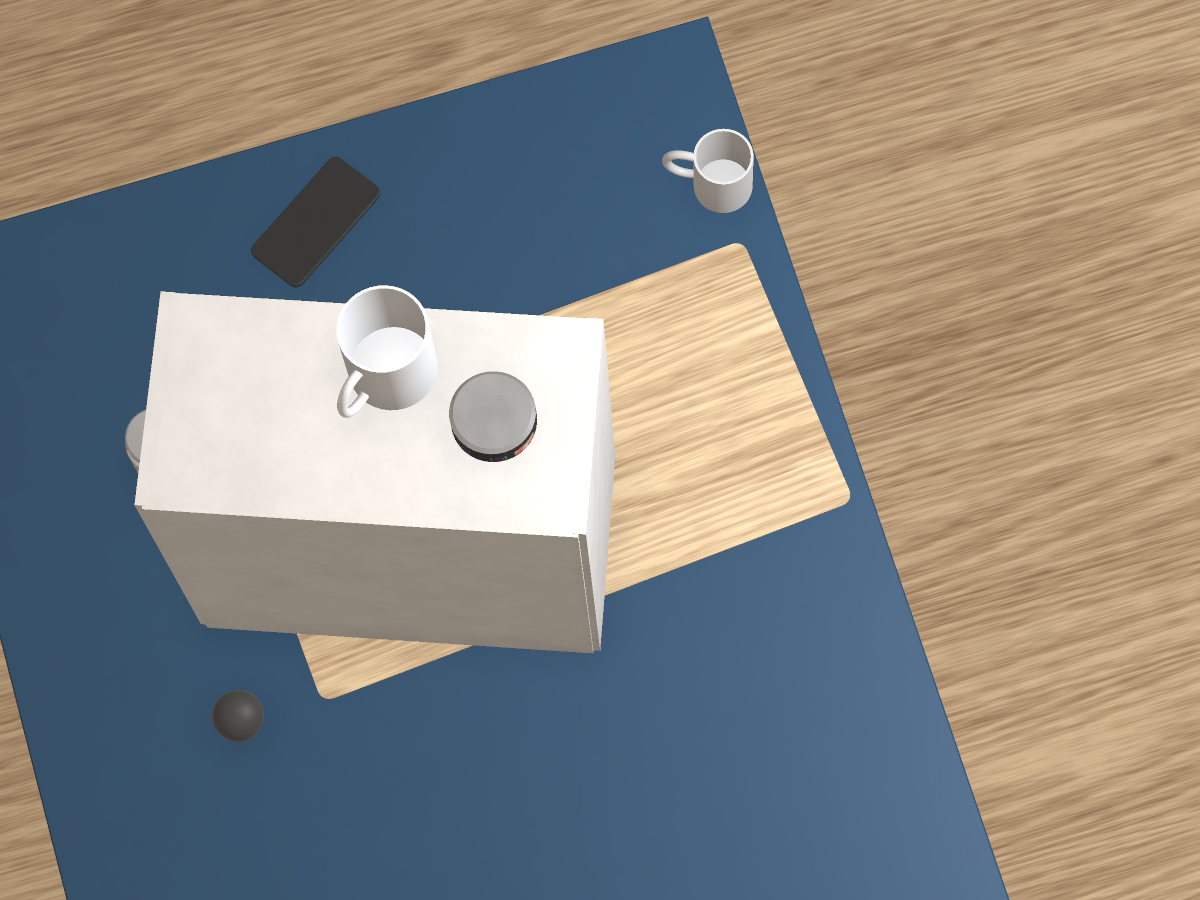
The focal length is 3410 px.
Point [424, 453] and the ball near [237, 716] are 0.5 meters apart.
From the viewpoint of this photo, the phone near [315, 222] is 3.9 meters away.
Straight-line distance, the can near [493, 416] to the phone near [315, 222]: 0.7 meters.
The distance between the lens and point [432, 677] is 3.8 meters.
